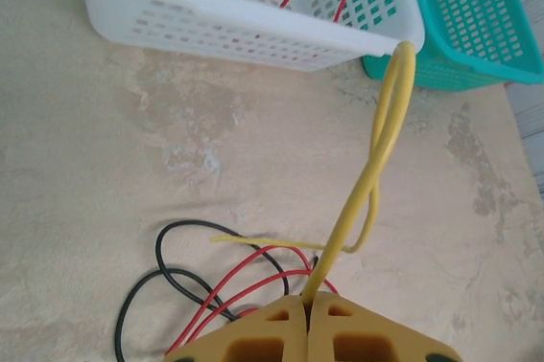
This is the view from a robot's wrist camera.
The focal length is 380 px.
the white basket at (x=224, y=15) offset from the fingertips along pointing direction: 0.134 meters.
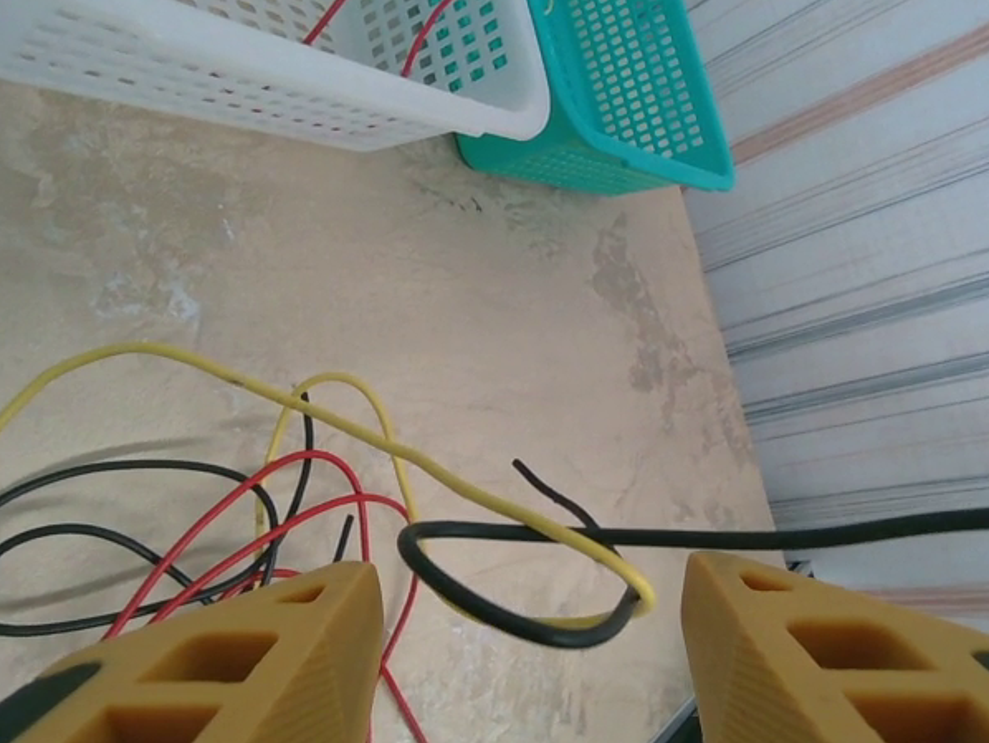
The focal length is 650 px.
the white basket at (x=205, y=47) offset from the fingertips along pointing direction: 0.136 meters.
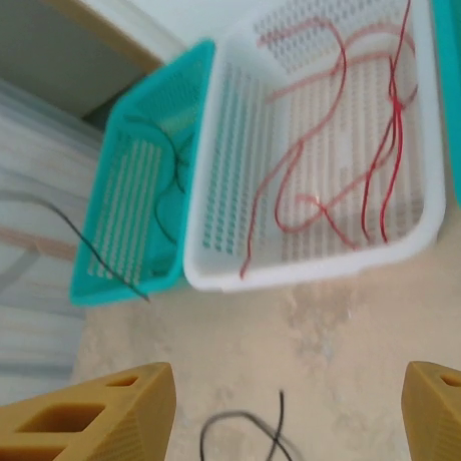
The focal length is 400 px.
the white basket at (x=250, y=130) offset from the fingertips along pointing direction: 0.435 meters.
